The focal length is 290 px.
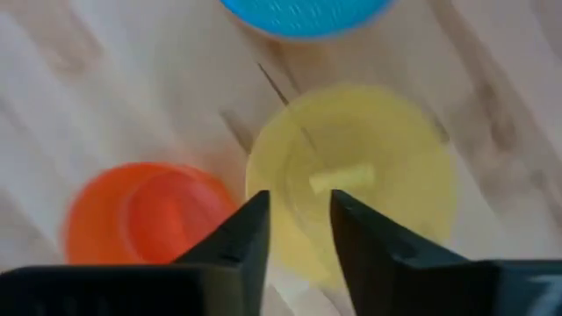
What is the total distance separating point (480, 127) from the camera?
0.20m

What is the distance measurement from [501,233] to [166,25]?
0.946 ft

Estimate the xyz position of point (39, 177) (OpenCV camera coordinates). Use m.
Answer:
(-0.188, 0.015, 0.224)

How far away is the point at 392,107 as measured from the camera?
203 millimetres

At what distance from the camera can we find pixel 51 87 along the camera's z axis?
212 millimetres

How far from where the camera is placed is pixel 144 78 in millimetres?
208

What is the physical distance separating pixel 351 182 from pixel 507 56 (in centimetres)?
13.5

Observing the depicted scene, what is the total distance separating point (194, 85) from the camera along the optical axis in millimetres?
207

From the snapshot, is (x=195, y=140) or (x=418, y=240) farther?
(x=195, y=140)

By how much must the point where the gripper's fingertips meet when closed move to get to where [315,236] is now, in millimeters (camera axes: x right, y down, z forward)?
(18, 41, 111)

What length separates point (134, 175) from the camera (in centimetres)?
21.6

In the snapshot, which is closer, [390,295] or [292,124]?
[390,295]

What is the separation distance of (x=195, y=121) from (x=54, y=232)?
0.489 feet

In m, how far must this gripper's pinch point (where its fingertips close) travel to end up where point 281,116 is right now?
0.11

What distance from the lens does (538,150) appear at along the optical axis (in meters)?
0.20

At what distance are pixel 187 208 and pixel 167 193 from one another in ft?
0.06

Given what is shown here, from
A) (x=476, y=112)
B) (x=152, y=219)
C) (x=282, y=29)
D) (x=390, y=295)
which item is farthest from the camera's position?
(x=152, y=219)

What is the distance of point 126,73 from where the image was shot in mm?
208

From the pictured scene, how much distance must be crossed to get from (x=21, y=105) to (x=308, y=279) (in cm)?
25.6

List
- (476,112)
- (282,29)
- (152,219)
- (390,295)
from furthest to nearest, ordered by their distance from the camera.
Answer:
1. (152,219)
2. (476,112)
3. (282,29)
4. (390,295)

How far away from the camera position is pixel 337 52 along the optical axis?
0.653 ft

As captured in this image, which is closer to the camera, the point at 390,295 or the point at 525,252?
the point at 390,295

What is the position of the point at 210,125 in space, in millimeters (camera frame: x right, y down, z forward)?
(-50, -24, 211)

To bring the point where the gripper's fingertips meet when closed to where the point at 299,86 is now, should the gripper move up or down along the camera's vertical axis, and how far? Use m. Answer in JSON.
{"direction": "up", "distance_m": 0.070}

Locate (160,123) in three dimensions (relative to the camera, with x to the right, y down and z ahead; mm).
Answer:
(-87, -26, 213)

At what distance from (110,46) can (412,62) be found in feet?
0.70

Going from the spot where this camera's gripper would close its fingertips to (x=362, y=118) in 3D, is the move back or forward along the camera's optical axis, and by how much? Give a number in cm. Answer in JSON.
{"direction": "forward", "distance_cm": 9.6}
